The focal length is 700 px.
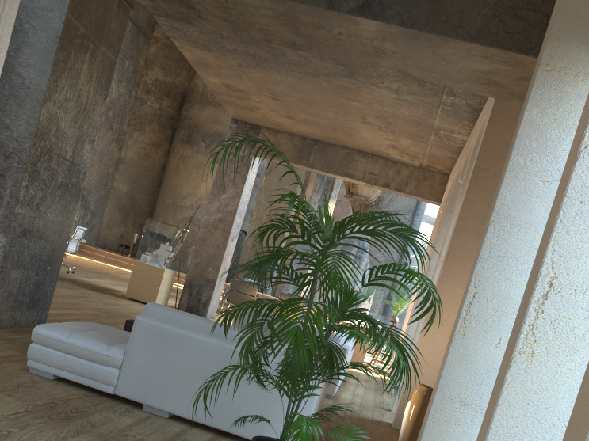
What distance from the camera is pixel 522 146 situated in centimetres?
430

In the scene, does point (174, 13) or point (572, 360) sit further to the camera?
point (174, 13)

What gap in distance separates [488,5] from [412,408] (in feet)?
10.4

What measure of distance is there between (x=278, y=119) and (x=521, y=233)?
349 inches

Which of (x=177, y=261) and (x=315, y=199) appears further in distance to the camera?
(x=177, y=261)

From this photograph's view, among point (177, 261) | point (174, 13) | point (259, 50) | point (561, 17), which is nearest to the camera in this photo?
point (561, 17)

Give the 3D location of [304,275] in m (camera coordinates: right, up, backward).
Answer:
(0.06, -0.34, -4.30)

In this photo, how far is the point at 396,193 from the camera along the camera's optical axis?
44.2 ft

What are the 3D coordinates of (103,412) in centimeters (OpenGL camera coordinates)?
(-121, -121, -425)

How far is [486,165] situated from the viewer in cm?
721

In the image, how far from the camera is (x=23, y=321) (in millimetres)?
6467

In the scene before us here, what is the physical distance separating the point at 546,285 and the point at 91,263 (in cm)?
2008

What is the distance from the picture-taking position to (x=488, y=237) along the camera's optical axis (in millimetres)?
4253

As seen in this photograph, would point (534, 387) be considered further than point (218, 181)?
No

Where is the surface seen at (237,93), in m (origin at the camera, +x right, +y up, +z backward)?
(-0.94, 2.04, -11.77)

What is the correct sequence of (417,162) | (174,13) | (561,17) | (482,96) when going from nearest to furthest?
1. (561,17)
2. (174,13)
3. (482,96)
4. (417,162)

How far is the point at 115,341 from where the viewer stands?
16.1ft

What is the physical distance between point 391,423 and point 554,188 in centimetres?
383

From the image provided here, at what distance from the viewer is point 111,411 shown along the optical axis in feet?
14.2

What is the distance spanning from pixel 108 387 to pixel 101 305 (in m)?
5.94

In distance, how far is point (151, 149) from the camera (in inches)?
1147

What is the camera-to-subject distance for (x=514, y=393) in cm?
228

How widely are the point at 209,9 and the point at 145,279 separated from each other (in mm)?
7071
